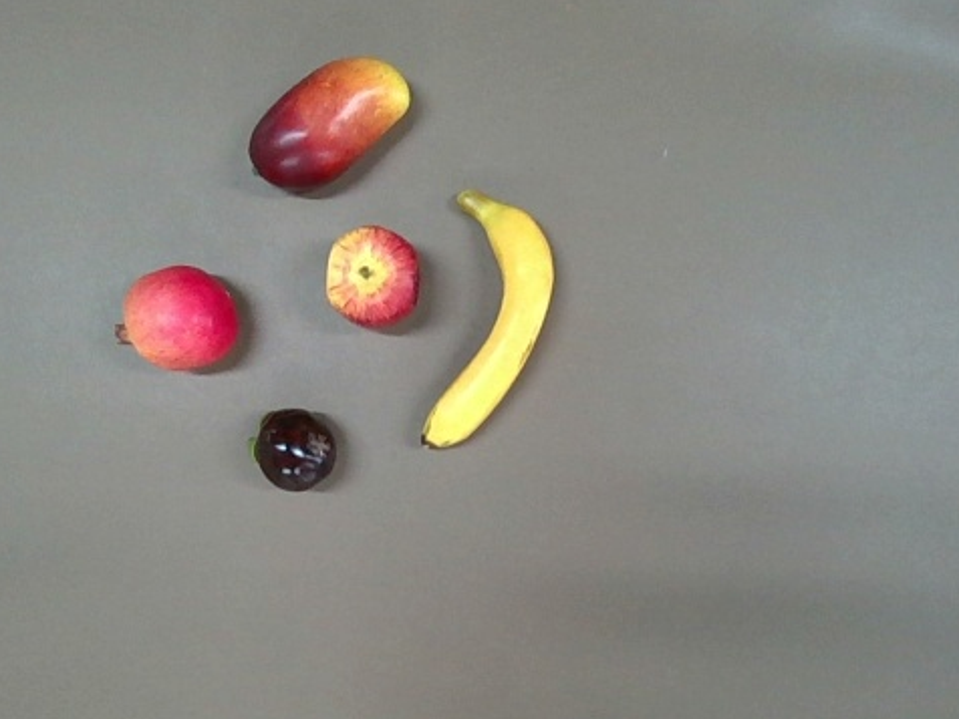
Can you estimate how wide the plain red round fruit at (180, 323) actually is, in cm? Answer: 7.9 centimetres.
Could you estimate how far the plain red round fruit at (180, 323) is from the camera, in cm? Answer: 54.2 centimetres.
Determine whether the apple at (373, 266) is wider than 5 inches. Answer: No.
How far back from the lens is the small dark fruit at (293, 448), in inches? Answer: 22.1 inches.
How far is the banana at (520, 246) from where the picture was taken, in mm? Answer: 555 millimetres.
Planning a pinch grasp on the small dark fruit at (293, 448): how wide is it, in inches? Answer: 2.4 inches.
